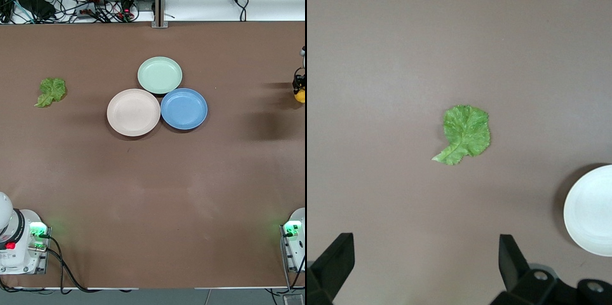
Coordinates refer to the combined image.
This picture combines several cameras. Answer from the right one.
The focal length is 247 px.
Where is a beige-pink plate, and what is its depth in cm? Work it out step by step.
Position in the image: (608, 210)
Endpoints: (603, 166), (603, 255)
Size in pixels = 255 - 166 = 89 px
Real size ~ 21.5 cm
Distance from the camera = focal length * real size / size in pixels = 247 * 21.5 / 89 = 59.7 cm
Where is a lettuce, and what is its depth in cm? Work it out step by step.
Position in the image: (463, 135)
Endpoints: (457, 163), (472, 107)
Size in pixels = sqrt((472 - 457)**2 + (163 - 107)**2) = 58 px
Real size ~ 14.1 cm
Distance from the camera = focal length * real size / size in pixels = 247 * 14.1 / 58 = 60.0 cm
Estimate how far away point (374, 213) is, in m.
0.650
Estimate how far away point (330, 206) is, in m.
0.659
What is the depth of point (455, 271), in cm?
65.0
